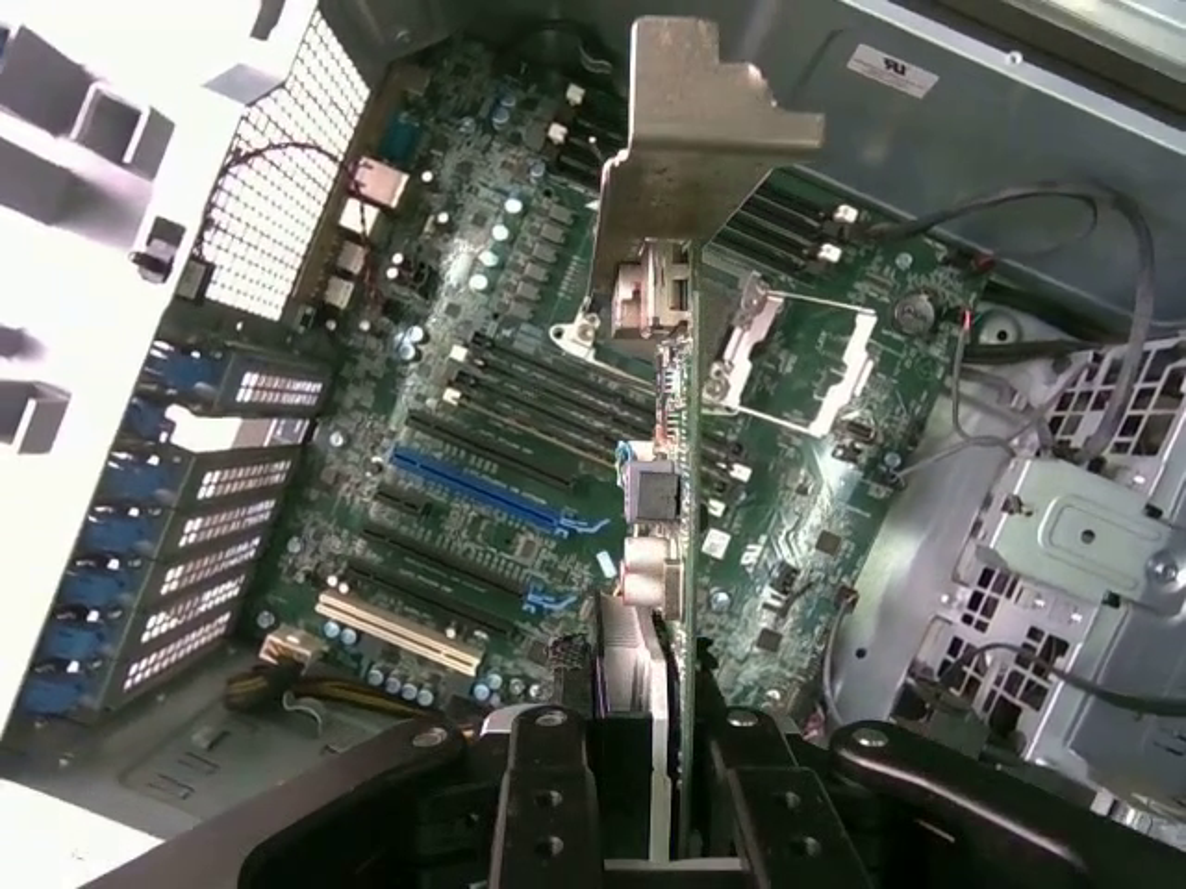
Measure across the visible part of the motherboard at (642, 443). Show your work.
Physical span ~ 29.6 cm
Edges: (334, 327), (876, 532)
Span in the image = sqrt((876 - 334)**2 + (532 - 327)**2) = 579 px
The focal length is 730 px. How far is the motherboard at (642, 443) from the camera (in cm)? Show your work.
Distance = focal length * physical span / span in the image = 730 * 29.6 / 579 = 37.3 cm
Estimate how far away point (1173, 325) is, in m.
0.354
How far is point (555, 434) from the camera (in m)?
0.369
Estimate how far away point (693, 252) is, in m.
0.121
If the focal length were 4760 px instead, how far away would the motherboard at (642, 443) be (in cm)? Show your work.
Distance = focal length * physical span / span in the image = 4760 * 29.6 / 579 = 243.3 cm
